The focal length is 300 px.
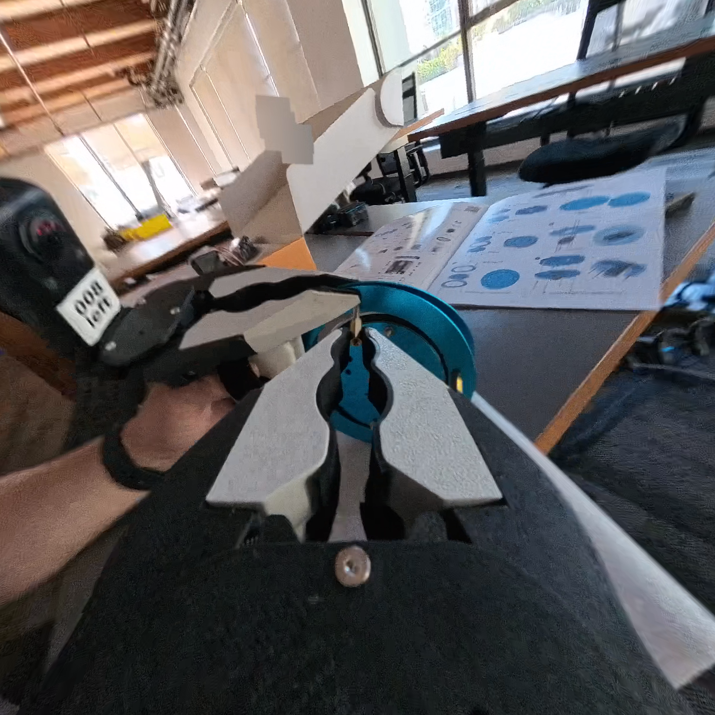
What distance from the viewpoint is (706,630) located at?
11.2 centimetres

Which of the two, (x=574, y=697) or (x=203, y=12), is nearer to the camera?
(x=574, y=697)

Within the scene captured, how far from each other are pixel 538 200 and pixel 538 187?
2548 millimetres

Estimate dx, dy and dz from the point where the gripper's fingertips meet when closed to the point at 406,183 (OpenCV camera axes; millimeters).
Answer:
(318, -1124, 1802)

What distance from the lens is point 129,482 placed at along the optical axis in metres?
0.225

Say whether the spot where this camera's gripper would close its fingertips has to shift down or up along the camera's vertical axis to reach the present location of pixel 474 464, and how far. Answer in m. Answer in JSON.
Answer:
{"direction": "down", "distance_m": 0.039}

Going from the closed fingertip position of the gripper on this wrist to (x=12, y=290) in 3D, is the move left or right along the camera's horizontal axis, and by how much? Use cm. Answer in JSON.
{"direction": "left", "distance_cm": 16.1}

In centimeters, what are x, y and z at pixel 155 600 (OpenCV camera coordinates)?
(-3.3, 4.0, 4.9)

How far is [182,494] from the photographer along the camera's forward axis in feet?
0.215

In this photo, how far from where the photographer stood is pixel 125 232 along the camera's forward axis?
2955mm

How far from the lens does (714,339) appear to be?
967 mm

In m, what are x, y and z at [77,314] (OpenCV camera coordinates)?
(-0.157, -0.024, 0.168)

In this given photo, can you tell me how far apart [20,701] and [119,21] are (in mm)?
7154

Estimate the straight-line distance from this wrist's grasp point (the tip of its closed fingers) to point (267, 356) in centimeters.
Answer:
6.0

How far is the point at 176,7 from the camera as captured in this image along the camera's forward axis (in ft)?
13.543

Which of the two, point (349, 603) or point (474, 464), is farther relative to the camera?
point (474, 464)

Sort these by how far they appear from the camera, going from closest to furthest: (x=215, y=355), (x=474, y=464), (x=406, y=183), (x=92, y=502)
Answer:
(x=474, y=464) → (x=215, y=355) → (x=92, y=502) → (x=406, y=183)

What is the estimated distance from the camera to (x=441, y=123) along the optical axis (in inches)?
50.91

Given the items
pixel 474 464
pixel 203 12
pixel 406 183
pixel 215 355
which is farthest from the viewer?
pixel 203 12

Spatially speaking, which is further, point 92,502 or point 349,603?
point 92,502

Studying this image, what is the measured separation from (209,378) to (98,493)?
16.1 centimetres

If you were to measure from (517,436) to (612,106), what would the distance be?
4.272 ft

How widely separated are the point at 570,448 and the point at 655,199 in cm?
74.0

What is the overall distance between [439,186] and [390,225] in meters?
3.380

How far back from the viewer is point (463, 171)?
3453 millimetres

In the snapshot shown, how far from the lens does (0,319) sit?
1.860 meters

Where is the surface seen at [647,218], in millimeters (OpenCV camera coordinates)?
(302, -145, 312)
